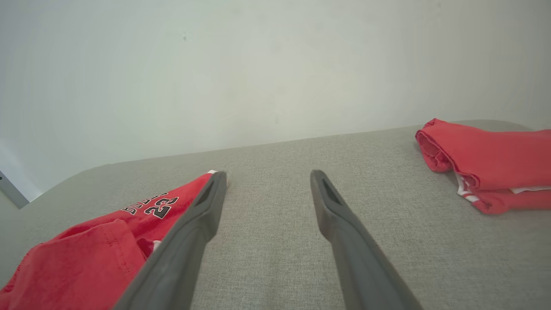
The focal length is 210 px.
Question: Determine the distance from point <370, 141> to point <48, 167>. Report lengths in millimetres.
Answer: 1198 millimeters

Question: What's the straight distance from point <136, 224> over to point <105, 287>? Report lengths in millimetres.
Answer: 85 millimeters

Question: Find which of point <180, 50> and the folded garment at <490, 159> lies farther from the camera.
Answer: Point <180, 50>

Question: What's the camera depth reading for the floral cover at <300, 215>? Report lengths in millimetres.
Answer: Not in the image

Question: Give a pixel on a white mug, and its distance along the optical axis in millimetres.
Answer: White mug not found

